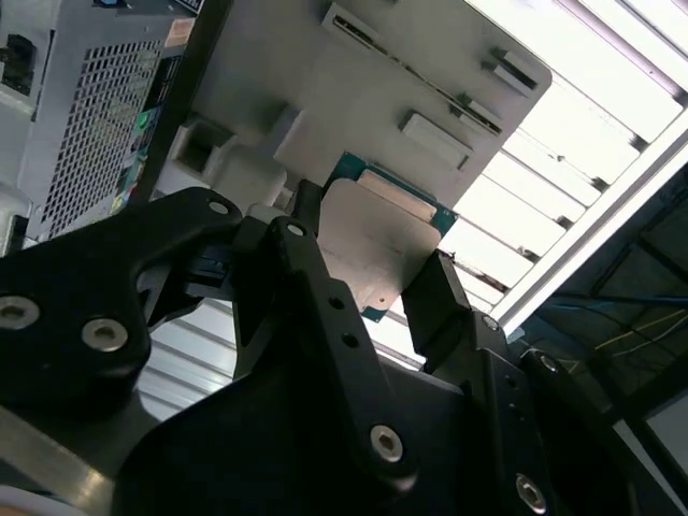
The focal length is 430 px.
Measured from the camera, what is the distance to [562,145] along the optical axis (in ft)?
1.086

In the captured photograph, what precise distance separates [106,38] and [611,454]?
228mm

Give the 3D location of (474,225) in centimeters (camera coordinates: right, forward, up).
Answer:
(11.3, 36.5, 2.6)

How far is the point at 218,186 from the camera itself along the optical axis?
0.649 ft

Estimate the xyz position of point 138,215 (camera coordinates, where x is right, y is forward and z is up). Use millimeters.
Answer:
(-43, 89, 9)

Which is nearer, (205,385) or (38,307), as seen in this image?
(38,307)

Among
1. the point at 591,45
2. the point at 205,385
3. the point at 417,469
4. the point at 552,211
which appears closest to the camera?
the point at 417,469

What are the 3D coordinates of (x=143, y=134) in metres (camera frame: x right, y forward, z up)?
(-0.139, 0.295, 0.085)

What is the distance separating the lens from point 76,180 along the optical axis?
22.9cm

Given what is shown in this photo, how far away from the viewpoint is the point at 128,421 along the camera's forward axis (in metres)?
0.060

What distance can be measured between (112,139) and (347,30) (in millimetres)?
159

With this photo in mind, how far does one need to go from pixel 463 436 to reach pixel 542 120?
0.307 meters

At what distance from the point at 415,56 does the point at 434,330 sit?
0.766 feet

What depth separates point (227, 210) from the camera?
0.107 m

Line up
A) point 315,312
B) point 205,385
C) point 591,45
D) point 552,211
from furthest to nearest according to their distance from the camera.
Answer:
point 205,385, point 552,211, point 591,45, point 315,312

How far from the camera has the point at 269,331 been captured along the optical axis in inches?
3.71

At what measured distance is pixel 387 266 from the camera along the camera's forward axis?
147mm

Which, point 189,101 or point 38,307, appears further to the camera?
point 189,101

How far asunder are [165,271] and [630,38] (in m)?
0.351

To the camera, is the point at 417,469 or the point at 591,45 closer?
the point at 417,469

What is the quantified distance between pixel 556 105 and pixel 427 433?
1.037ft

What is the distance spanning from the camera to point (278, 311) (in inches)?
3.66

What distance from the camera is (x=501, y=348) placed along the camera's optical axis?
4.37 inches
